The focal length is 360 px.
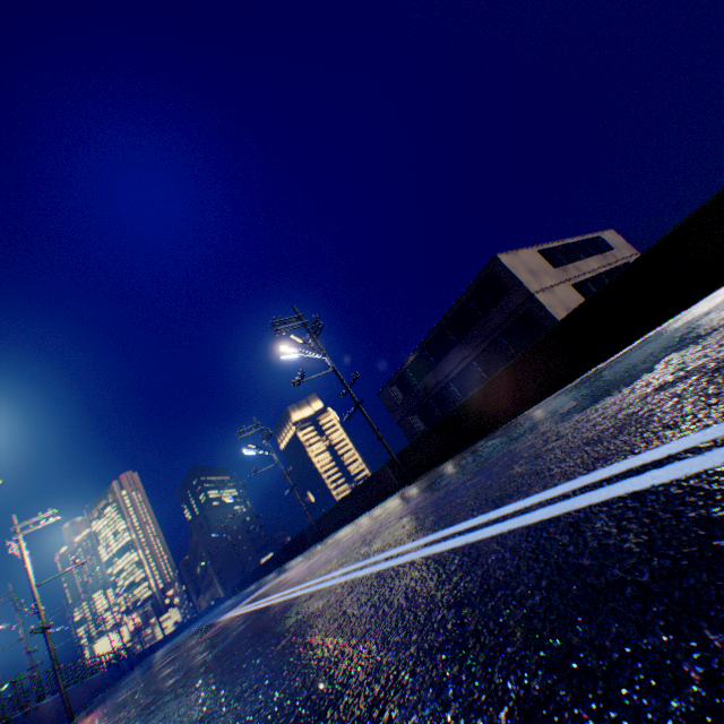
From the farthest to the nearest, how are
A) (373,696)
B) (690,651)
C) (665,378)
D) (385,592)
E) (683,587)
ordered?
(665,378), (385,592), (373,696), (683,587), (690,651)

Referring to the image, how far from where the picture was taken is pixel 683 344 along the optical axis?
358 cm

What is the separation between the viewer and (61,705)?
670 inches

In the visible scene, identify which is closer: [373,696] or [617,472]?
[373,696]

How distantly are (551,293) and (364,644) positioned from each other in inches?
866

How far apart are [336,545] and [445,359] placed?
17.7m

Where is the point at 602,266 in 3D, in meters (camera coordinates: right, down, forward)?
(17.15, -6.82, 25.83)

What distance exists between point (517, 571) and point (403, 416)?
29405 millimetres

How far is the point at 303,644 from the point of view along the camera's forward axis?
2406 mm

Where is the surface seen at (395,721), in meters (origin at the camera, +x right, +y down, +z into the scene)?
(0.09, 1.00, 1.00)

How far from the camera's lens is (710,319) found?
392 centimetres

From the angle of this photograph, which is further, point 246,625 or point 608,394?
point 246,625

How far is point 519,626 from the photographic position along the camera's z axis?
3.40 ft

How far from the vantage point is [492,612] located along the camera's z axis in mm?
1204

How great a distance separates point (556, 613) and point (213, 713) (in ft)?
8.15

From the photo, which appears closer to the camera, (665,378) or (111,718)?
(665,378)

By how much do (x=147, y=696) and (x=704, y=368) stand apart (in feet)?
26.8

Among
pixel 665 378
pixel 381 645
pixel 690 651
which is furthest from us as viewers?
pixel 665 378

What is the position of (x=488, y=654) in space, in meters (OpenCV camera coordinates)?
(0.35, 0.82, 1.01)

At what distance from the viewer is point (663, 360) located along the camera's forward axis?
3.50 meters

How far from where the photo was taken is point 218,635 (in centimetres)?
749

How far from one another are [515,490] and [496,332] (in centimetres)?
2046

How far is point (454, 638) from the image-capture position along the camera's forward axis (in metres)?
1.21
